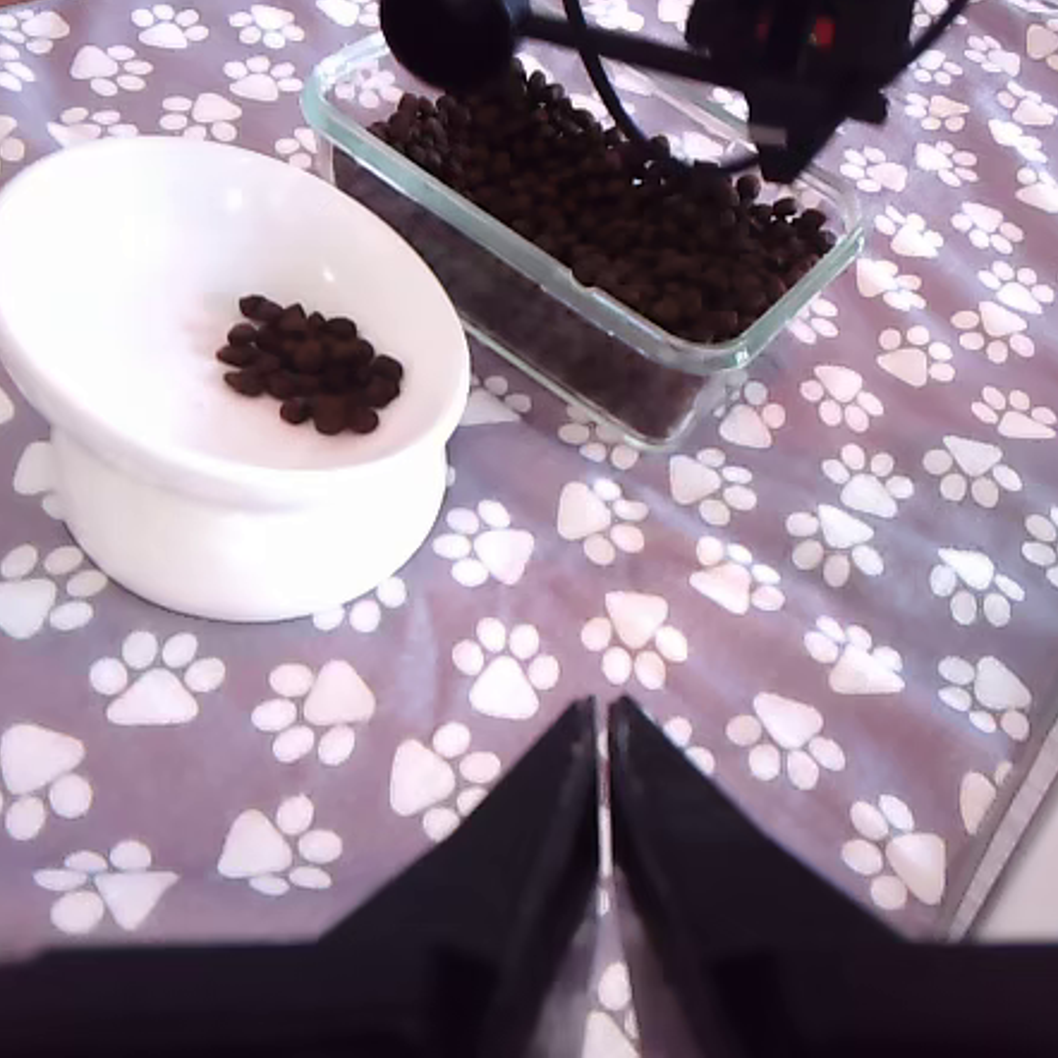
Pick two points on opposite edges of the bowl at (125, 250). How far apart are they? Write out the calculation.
Actual size ≈ 14.6 cm
Edges: (147, 137), (336, 603)
Size in pixels = √((336 - 147)² + (603 - 137)²) = 503 px
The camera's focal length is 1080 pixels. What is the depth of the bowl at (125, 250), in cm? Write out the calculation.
Depth = focal length × actual size / size in pixels = 1080 × 14.6 / 503 = 31.3 cm
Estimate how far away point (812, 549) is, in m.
0.370
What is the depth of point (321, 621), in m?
0.325
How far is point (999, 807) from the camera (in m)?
0.324
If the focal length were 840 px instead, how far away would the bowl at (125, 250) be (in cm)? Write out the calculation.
Depth = focal length × actual size / size in pixels = 840 × 14.6 / 503 = 24.4 cm
